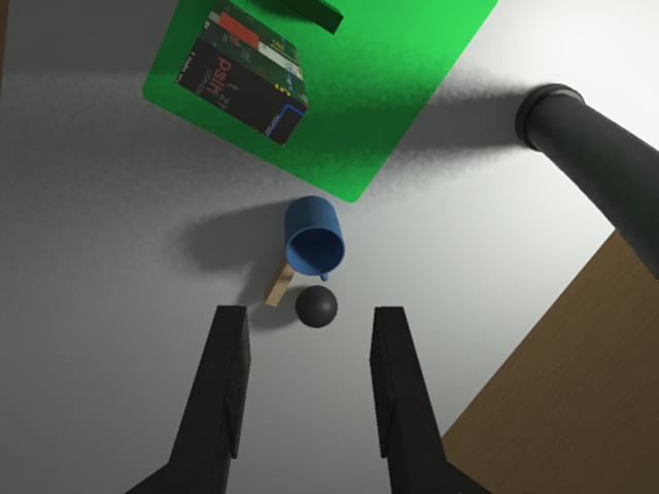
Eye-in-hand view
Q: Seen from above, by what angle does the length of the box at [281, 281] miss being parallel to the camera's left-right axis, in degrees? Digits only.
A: 63
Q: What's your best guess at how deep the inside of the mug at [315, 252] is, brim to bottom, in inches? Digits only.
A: 3.3
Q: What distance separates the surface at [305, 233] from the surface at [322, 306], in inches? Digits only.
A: 4.4
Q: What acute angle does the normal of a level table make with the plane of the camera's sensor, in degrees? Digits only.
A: 56
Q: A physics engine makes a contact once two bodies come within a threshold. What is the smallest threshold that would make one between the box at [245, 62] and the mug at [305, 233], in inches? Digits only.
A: 6.7
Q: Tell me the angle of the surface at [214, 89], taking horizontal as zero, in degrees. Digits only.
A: 0
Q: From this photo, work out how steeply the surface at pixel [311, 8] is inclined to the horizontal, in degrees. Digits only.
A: 0
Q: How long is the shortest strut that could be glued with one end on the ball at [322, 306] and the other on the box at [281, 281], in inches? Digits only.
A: 0.9
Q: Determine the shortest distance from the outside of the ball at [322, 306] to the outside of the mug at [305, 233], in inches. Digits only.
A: 1.5
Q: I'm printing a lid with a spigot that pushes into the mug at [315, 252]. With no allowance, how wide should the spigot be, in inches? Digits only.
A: 2.9
